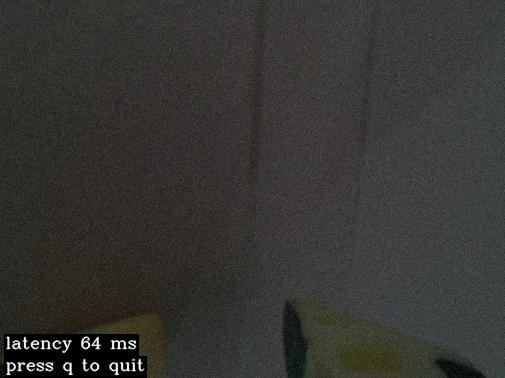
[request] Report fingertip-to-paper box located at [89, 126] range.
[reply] 0.057 m
